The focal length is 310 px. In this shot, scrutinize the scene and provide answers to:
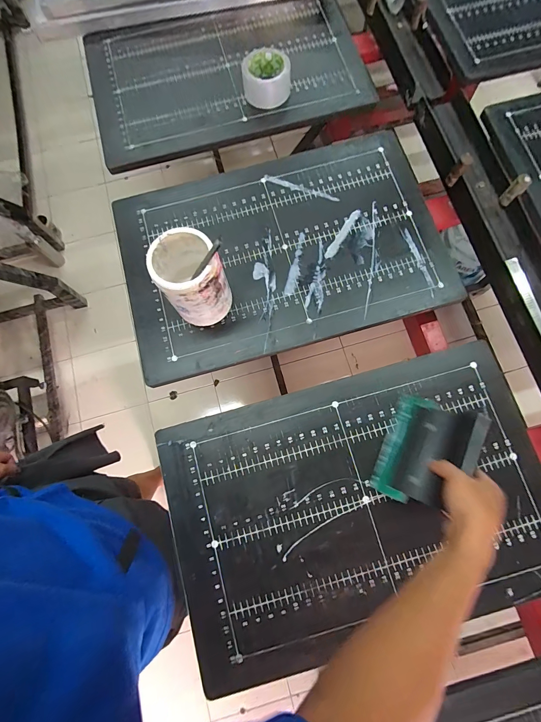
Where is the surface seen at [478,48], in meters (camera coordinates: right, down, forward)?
(0.464, -0.692, 0.733)

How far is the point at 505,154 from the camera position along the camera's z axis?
70.2cm

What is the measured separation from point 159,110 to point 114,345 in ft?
3.632

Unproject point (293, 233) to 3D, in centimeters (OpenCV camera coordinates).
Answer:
(4.5, -24.3, 62.4)

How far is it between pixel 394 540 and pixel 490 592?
155 mm

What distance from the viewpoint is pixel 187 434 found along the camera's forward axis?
0.531m

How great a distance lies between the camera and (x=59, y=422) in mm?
1424

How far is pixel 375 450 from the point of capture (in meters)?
0.504

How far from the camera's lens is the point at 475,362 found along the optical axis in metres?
0.539

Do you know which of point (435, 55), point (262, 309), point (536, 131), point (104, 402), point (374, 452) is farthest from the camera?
point (104, 402)

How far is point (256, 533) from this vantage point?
481 mm

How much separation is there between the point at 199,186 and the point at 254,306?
11.54 inches

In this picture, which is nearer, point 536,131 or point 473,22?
point 536,131

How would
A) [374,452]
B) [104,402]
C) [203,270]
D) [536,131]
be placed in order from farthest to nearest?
[104,402], [536,131], [374,452], [203,270]

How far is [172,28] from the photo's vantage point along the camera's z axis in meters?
0.835

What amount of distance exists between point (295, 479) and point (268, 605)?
7.44 inches

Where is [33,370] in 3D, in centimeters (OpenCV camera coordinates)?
(-116.2, 5.7, 156.2)

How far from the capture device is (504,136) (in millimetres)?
693

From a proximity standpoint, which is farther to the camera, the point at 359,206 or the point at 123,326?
the point at 123,326

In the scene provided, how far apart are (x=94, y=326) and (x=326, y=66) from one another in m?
1.437

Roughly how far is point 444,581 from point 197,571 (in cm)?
35.0

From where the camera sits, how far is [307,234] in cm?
62.1

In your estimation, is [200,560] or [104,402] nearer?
[200,560]
